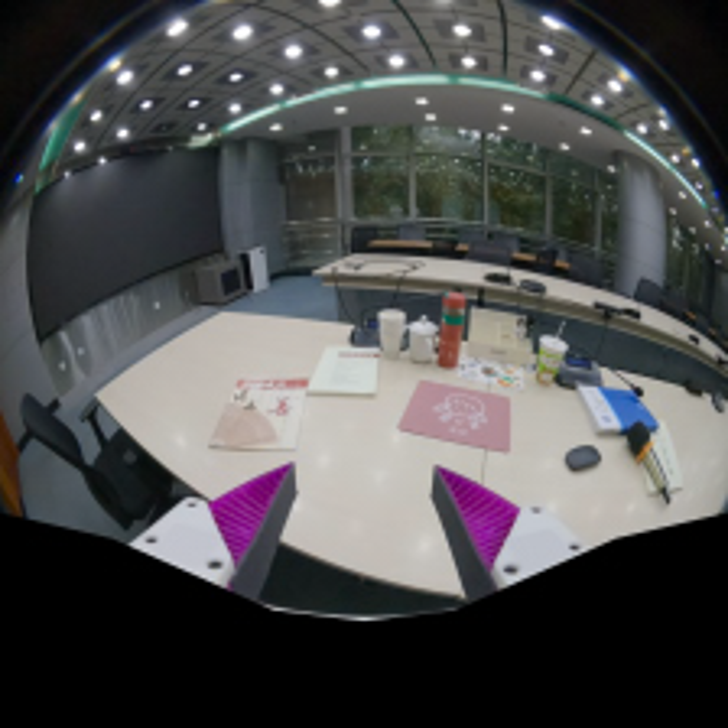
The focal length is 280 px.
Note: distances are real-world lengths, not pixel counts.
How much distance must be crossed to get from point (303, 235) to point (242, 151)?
2260 mm

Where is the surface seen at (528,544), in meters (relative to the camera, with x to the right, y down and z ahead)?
(0.057, 0.063, 0.071)

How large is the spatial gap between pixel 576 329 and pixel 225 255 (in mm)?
5560

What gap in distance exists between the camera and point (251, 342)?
1.044 metres

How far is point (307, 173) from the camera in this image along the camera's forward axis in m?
4.613

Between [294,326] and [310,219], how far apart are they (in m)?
4.831

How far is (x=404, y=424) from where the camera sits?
24.94 inches

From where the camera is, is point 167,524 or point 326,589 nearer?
point 167,524

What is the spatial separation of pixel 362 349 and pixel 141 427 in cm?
74.9

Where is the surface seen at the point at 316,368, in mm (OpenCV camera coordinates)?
(-145, 17, 862)

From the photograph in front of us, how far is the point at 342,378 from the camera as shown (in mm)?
792

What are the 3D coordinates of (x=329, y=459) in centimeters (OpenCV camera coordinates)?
(-7.0, 19.5, 55.0)

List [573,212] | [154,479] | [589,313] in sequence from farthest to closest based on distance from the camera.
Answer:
[573,212] > [589,313] > [154,479]

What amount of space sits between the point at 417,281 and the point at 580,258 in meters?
2.443

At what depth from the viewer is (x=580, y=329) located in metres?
2.933

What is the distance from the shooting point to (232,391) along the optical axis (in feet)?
2.503

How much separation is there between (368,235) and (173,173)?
3.499m

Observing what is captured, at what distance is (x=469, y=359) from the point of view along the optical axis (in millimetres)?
885

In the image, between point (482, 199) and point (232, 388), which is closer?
point (232, 388)

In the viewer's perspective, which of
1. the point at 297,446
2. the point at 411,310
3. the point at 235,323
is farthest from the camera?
the point at 411,310

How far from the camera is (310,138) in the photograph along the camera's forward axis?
4151 millimetres

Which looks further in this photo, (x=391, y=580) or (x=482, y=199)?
(x=482, y=199)

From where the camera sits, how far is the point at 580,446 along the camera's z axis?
1.594 ft
